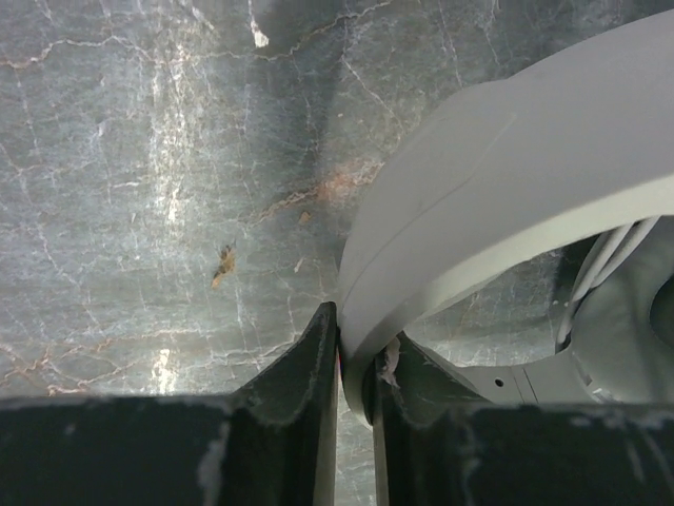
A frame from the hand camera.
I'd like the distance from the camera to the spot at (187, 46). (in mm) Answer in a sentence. The spot at (187, 46) is at a depth of 142 mm.
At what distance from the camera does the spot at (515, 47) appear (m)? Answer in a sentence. The camera sees the spot at (515, 47) at a depth of 0.155 m.
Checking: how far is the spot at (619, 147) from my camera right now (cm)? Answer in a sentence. From where the picture was taken, the spot at (619, 147) is about 6.5 cm away.
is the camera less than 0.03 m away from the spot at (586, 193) No
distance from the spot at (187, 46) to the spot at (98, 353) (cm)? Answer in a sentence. As the crow flies, the spot at (187, 46) to the spot at (98, 353) is 13.1 cm.
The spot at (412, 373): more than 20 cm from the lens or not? No
